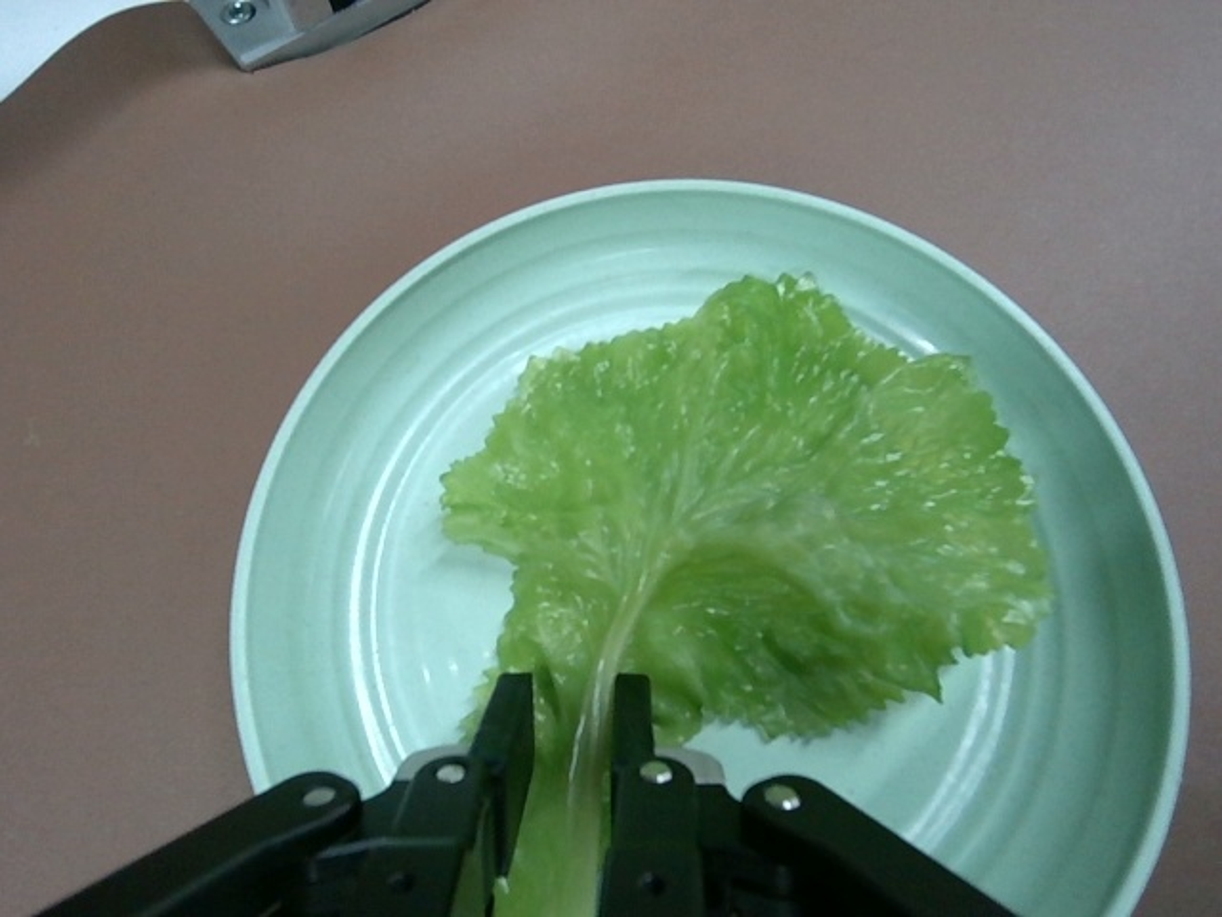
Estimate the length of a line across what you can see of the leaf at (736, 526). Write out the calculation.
Actual span: about 12.4 cm
Edges: (506, 670), (972, 380)
Span in pixels = sqrt((972 - 506)^2 + (670 - 380)^2) = 549 px
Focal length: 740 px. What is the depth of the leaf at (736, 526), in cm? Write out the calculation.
Depth = focal length * actual span / span in pixels = 740 * 12.4 / 549 = 16.7 cm
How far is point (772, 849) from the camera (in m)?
0.104
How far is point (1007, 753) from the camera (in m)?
0.161
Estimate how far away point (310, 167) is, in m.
0.228
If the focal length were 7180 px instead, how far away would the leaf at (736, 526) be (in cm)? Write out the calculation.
Depth = focal length * actual span / span in pixels = 7180 * 12.4 / 549 = 162.2 cm
